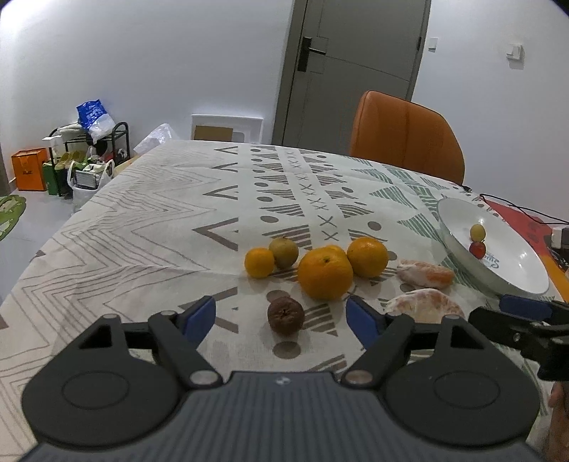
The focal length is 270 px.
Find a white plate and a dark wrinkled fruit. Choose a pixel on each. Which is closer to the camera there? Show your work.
White plate: at (502, 267), depth ≈ 27.7 cm
Dark wrinkled fruit: at (285, 313), depth ≈ 16.7 cm
Compare the depths: 16.7 < 27.7
Answer: dark wrinkled fruit
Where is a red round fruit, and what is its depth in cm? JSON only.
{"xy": [477, 249], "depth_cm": 27.5}
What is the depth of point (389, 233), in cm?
29.4
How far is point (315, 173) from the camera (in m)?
0.41
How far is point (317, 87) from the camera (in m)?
1.44
